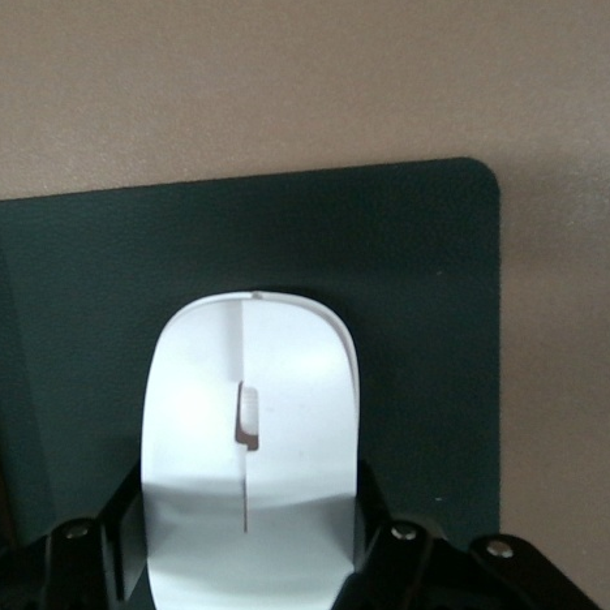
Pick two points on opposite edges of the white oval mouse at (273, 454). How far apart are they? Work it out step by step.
Physical span ≈ 5.6 cm
Edge pixels: (141, 454), (356, 454)
Span in the image = 356 - 141 = 215 px
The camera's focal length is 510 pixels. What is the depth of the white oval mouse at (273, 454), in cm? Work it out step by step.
Depth = focal length · physical span / span in the image = 510 · 5.6 / 215 = 13.3 cm
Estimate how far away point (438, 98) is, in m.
0.143
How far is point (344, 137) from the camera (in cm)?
14.5
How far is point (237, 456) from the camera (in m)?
0.132
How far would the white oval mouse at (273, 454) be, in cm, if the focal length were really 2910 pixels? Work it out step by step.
Depth = focal length · physical span / span in the image = 2910 · 5.6 / 215 = 75.8 cm
